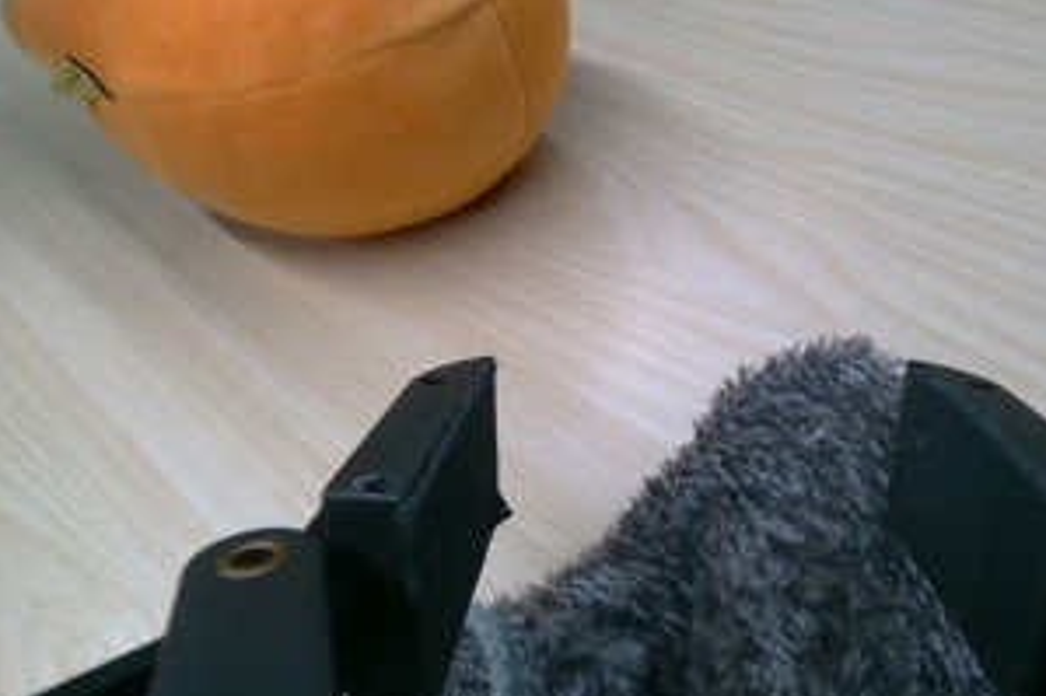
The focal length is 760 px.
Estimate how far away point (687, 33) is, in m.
0.291
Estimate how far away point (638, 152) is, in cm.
24.7
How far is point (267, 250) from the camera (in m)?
0.240
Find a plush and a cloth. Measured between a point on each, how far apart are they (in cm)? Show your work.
Plush: at (316, 57), depth ≈ 17.0 cm
Cloth: at (757, 606), depth ≈ 10.6 cm
Gap across the image ≈ 13.5 cm
Depth gap = 17.0 − 10.6 = 6.4 cm
Total distance = √(gap across the image² + depth gap²) = √(13.5² + 6.4²) = 14.9 cm
